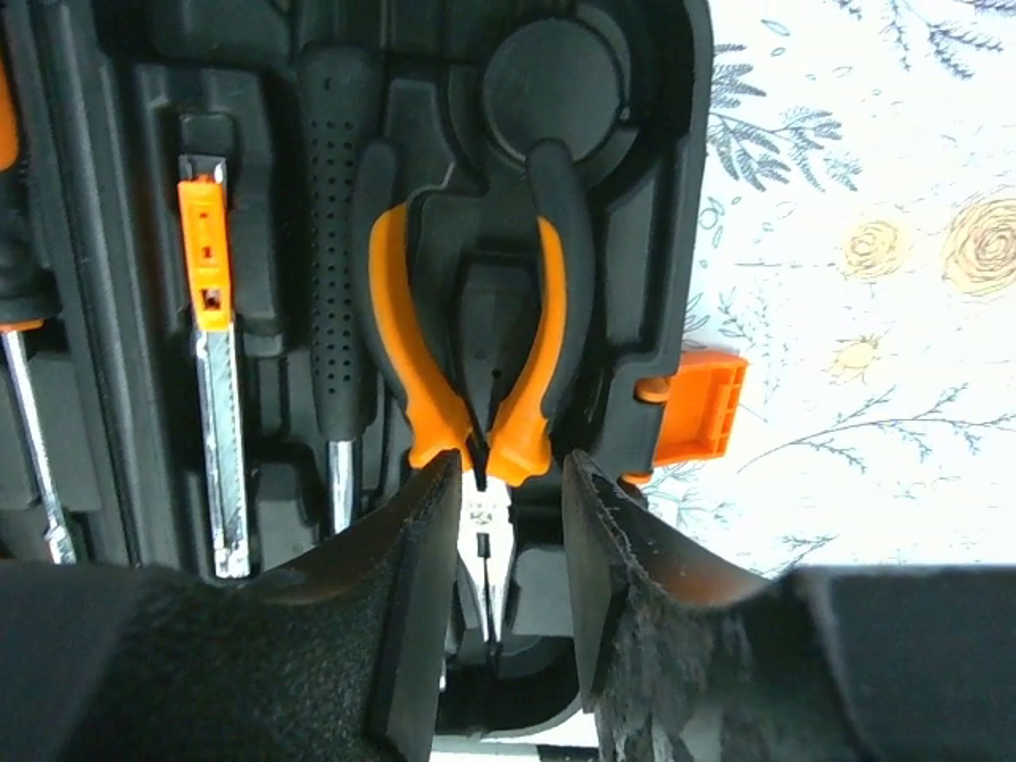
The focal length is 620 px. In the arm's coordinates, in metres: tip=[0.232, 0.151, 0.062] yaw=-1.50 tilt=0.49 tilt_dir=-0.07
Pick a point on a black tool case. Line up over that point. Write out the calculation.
Black tool case: pixel (273, 86)
Spot straight below the gripper: (506, 428)
Offset right in the image ≈ -0.055 m
Offset up in the image ≈ 0.086 m
Image right, in the arm's axes = (cos(yaw), sin(yaw)) = (cos(-1.50), sin(-1.50)) = (0.071, -0.997)
Image up, in the arm's axes = (-sin(yaw), cos(yaw)) = (0.997, 0.071)
Move = offset right × image right + offset up × image up = -0.055 × (0.071, -0.997) + 0.086 × (0.997, 0.071) = (0.082, 0.061) m
New position = tip + move = (0.232, 0.151) + (0.082, 0.061) = (0.314, 0.212) m
Length of the move = √(0.082² + 0.061²) = 0.102 m
Lined up already (within 0.02 m)? 0.102 ≥ 0.02, so no
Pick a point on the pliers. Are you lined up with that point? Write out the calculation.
Pliers: pixel (438, 416)
Spot straight below the gripper: (506, 428)
Offset right in the image ≈ -0.018 m
Offset up in the image ≈ 0.002 m
Image right, in the arm's axes = (cos(yaw), sin(yaw)) = (cos(-1.50), sin(-1.50)) = (0.071, -0.997)
Image up, in the arm's axes = (-sin(yaw), cos(yaw)) = (0.997, 0.071)
Move = offset right × image right + offset up × image up = -0.018 × (0.071, -0.997) + 0.002 × (0.997, 0.071) = (0.001, 0.018) m
New position = tip + move = (0.232, 0.151) + (0.001, 0.018) = (0.233, 0.169) m
Length of the move = √(0.001² + 0.018²) = 0.018 m
Lined up (within 0.02 m)? 0.018 < 0.02, so yes
